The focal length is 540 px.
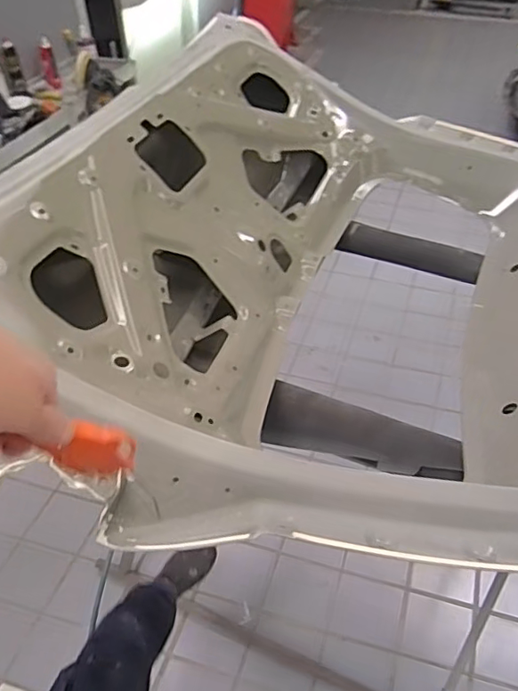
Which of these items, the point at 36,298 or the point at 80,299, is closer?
the point at 36,298

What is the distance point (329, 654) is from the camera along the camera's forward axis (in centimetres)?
142.0

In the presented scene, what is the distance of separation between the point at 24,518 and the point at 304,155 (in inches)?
56.18

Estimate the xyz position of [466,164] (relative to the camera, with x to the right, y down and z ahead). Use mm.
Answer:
(481, -401, 1350)

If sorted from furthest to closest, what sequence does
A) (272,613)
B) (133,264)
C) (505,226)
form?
(272,613) > (505,226) > (133,264)

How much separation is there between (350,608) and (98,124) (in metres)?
1.42

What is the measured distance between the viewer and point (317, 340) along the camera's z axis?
8.176 ft

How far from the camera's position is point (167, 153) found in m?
1.24

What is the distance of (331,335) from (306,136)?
4.132ft

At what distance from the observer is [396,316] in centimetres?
263.1

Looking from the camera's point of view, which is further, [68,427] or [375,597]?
[375,597]

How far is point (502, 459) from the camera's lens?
2.492ft

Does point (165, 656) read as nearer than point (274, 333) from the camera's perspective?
No

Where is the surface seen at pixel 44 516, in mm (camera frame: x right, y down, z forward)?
(-734, 586, 1769)

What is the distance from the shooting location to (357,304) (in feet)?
8.96

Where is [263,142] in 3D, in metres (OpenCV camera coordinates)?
(0.010, -0.425, 1.288)

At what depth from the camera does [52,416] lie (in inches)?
13.36

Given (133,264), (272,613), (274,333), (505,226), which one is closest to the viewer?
(133,264)

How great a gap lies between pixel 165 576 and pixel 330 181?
1000 mm

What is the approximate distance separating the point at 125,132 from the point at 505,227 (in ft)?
2.73

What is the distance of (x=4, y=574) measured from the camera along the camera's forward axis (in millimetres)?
1613

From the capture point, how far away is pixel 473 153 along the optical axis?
52.80 inches

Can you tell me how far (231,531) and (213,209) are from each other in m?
0.68
